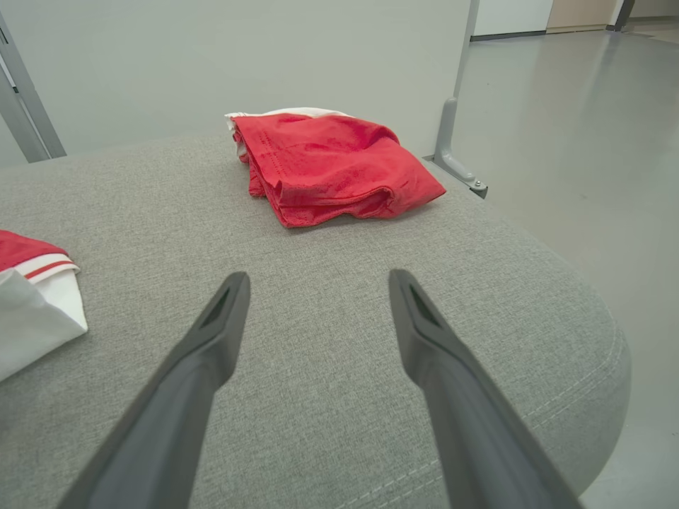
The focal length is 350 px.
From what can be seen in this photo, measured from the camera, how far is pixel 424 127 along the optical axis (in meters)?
1.017

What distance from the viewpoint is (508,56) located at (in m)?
2.608

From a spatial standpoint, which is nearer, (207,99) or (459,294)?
(459,294)

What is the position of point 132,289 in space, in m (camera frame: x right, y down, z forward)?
(-0.140, 0.024, 0.222)

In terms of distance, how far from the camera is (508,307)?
243 millimetres

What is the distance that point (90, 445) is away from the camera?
0.156 m

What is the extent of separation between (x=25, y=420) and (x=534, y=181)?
51.41 inches

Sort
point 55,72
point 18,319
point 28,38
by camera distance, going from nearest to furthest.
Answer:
point 18,319 < point 28,38 < point 55,72

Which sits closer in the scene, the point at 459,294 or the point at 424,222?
the point at 459,294

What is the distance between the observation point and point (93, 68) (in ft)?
1.975

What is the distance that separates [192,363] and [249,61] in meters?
0.796

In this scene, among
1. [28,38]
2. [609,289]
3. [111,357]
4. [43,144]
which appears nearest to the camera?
[111,357]

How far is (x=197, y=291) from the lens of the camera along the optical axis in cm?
22.6

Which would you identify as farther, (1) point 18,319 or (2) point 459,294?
(2) point 459,294

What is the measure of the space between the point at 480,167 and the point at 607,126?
2.423 ft

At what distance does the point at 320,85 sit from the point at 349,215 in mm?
635

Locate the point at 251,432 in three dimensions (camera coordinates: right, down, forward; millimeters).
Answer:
(-44, 90, 171)

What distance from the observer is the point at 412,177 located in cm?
29.1

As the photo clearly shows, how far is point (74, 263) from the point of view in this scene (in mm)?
236

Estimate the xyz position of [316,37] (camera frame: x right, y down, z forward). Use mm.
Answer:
(-50, -475, 748)

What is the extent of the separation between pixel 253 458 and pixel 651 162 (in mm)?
1630

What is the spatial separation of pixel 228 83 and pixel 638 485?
3.218 feet

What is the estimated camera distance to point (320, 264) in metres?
0.252
